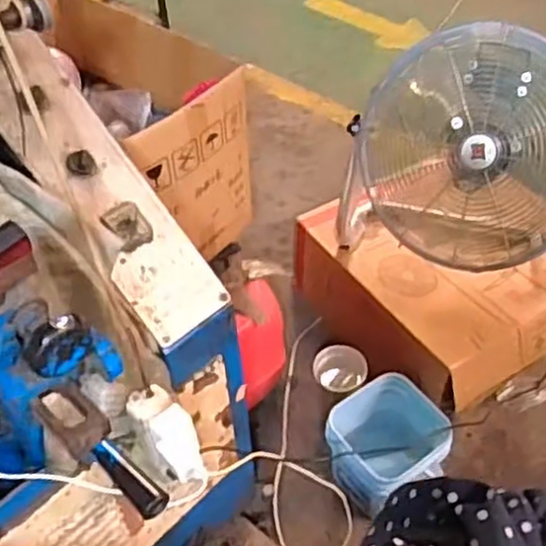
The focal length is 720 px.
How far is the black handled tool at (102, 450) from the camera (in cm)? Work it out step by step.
Edges: (49, 390), (157, 515)
Physical size across the line of sight ≈ 14.2 cm
Apparent size = √((157 − 49)² + (515 − 390)²) = 165 px
Depth = focal length × physical size ÷ apparent size = 720 × 14.2 ÷ 165 = 62.0 cm
